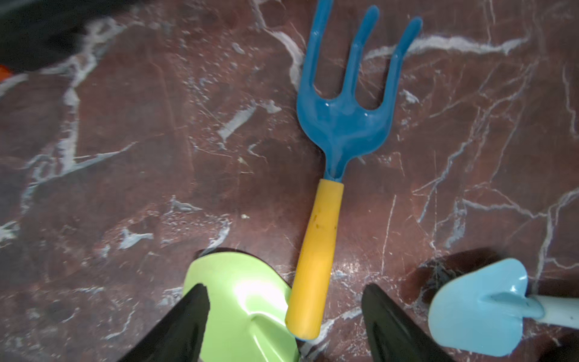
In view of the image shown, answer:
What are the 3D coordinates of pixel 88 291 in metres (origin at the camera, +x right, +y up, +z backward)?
(-0.148, -0.080, -0.154)

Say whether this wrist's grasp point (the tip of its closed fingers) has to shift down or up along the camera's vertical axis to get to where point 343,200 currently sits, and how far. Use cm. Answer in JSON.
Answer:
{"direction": "up", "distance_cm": 3.5}

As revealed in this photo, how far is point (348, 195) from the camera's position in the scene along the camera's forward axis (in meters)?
0.160

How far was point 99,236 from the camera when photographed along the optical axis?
152 millimetres

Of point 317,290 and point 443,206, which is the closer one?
point 317,290

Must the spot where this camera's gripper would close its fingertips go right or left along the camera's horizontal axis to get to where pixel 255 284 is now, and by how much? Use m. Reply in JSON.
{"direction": "left", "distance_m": 0.023}

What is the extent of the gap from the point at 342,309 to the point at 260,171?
123 mm

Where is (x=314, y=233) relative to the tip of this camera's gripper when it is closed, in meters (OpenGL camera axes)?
(0.020, 0.015, -0.044)

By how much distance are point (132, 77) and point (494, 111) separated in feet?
0.913

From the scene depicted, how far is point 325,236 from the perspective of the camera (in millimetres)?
137

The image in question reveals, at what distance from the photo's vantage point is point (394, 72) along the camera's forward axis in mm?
152

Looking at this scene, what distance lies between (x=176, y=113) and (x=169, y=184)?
0.161ft

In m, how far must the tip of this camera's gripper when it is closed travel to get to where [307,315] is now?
0.054

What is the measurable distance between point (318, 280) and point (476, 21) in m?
0.218

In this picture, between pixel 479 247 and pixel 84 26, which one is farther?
pixel 479 247

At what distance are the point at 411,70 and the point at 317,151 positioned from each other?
9.3 cm

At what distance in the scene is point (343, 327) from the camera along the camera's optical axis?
16.5 cm

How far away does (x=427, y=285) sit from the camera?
16.6cm

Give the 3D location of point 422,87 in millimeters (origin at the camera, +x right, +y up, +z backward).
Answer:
(107, 66, -158)

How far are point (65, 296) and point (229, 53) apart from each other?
0.210 metres

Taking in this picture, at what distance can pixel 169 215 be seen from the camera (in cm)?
15.4

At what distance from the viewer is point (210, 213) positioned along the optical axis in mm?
155

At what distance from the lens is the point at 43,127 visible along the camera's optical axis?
0.480 ft

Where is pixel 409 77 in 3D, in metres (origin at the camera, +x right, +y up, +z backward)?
(0.097, 0.073, -0.157)
